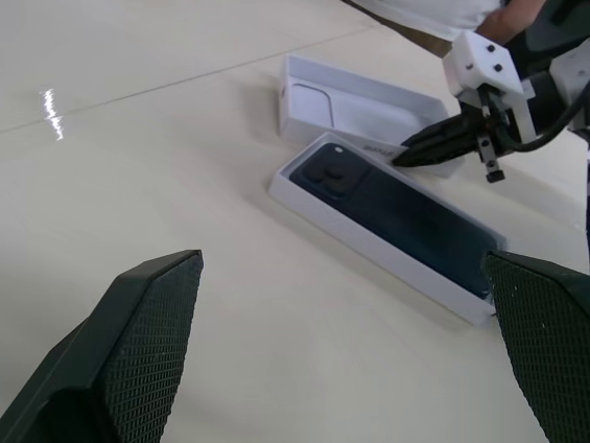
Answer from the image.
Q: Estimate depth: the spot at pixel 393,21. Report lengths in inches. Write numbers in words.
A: Thirty-four inches
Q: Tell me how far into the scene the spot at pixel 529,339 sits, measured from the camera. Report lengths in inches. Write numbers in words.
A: Three inches
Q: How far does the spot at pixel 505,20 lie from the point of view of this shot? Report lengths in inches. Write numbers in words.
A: Thirty-four inches
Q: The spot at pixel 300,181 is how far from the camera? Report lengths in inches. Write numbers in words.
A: Eleven inches
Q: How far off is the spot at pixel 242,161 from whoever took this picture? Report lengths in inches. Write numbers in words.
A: Twelve inches
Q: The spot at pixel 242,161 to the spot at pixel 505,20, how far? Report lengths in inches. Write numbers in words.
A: Thirty-four inches
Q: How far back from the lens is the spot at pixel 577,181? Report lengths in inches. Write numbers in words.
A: Twenty inches
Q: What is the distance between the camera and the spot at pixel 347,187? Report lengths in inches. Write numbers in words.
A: Eleven inches
